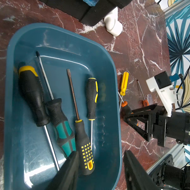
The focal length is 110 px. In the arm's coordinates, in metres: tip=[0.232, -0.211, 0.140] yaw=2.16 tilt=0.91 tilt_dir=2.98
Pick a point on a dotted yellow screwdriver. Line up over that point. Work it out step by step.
Dotted yellow screwdriver: at (83, 147)
Where the gripper would land: (59, 136)
Offset right in the image ≈ 0.044 m
Offset up in the image ≈ -0.026 m
Image right, in the arm's axes = (cos(yaw), sin(yaw)) = (cos(2.16), sin(2.16)) = (-0.556, 0.831)
Image up, in the arm's axes = (-sin(yaw), cos(yaw)) = (-0.831, -0.556)
Move = offset right × image right + offset up × image up = 0.044 × (-0.556, 0.831) + (-0.026) × (-0.831, -0.556) = (-0.003, 0.051) m
Target = tip + move = (0.232, -0.211) + (-0.003, 0.051) = (0.229, -0.160) m
Length of the move = √((-0.003)² + 0.051²) = 0.051 m
Lined up to begin with (within 0.02 m)? 0.051 ≥ 0.02, so no
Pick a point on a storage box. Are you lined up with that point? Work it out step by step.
Storage box: at (63, 41)
Where the gripper would land: (59, 136)
Offset right in the image ≈ -0.011 m (measured in the arm's xy plane; from this camera angle, the point appears right of the landing spot)
Offset up in the image ≈ 0.137 m
Image right, in the arm's axes = (cos(yaw), sin(yaw)) = (cos(2.16), sin(2.16)) = (-0.556, 0.831)
Image up, in the arm's axes = (-sin(yaw), cos(yaw)) = (-0.831, -0.556)
Move = offset right × image right + offset up × image up = -0.011 × (-0.556, 0.831) + 0.137 × (-0.831, -0.556) = (-0.108, -0.085) m
Target = tip + move = (0.232, -0.211) + (-0.108, -0.085) = (0.124, -0.296) m
Length of the move = √((-0.108)² + (-0.085)²) = 0.137 m
Lined up (within 0.02 m)? 0.137 ≥ 0.02, so no
